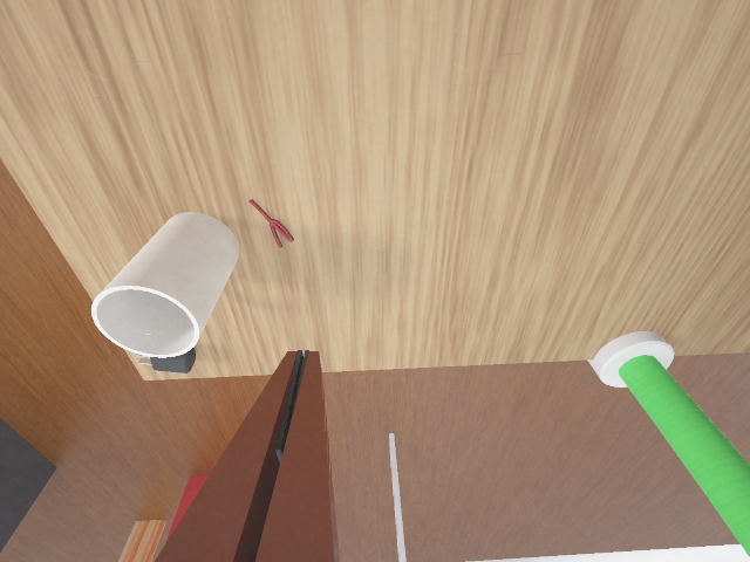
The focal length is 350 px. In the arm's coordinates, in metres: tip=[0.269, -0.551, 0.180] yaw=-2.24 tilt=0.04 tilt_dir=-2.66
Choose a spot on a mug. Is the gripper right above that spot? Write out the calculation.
Mug: at (176, 274)
Where the gripper would land: (335, 157)
Error right in the image ~ -0.112 m
Error up in the image ~ -0.053 m
Image right, in the arm's axes = (cos(yaw), sin(yaw)) = (cos(-2.24), sin(-2.24)) = (-0.620, -0.784)
Image up, in the arm's axes = (-sin(yaw), cos(yaw)) = (0.784, -0.620)
Move = error right * image right + error up * image up = -0.112 * (-0.620, -0.784) + (-0.053) * (0.784, -0.620) = (0.028, 0.121) m
Target = tip + move = (0.269, -0.551) + (0.028, 0.121) = (0.297, -0.430) m
Distance to move = sqrt(0.028**2 + 0.121**2) = 0.124 m
Lined up (within 0.02 m)? 0.124 >= 0.02, so no
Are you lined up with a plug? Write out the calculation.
Plug: at (171, 363)
Where the gripper would land: (335, 157)
Error right in the image ~ -0.198 m
Error up in the image ~ -0.216 m
Image right, in the arm's axes = (cos(yaw), sin(yaw)) = (cos(-2.24), sin(-2.24)) = (-0.620, -0.784)
Image up, in the arm's axes = (-sin(yaw), cos(yaw)) = (0.784, -0.620)
Move = error right * image right + error up * image up = -0.198 * (-0.620, -0.784) + (-0.216) * (0.784, -0.620) = (-0.047, 0.289) m
Target = tip + move = (0.269, -0.551) + (-0.047, 0.289) = (0.222, -0.262) m
Distance to move = sqrt((-0.047)**2 + 0.289**2) = 0.293 m
Lined up (within 0.02 m)? 0.293 >= 0.02, so no
